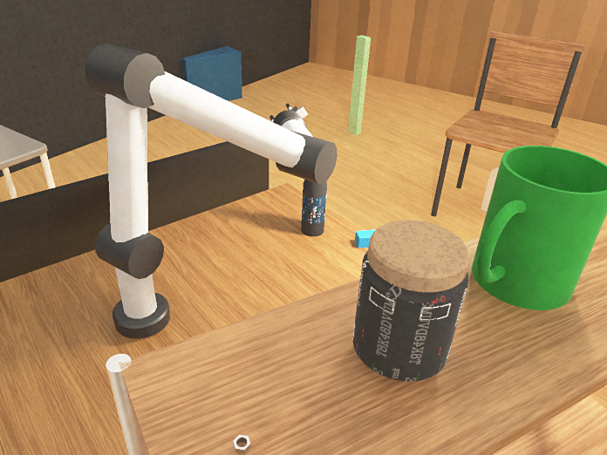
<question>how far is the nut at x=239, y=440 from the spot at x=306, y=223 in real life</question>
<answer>978 mm</answer>
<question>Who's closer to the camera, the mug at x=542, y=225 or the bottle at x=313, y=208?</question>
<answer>the mug</answer>
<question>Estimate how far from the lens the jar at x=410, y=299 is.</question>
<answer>322 mm</answer>
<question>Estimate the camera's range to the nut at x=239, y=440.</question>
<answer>319 mm</answer>
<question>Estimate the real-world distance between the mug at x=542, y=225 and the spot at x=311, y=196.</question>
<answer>860 mm</answer>
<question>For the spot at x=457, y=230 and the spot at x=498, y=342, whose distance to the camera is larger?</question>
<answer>the spot at x=457, y=230</answer>
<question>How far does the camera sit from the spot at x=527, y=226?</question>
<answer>404 mm</answer>
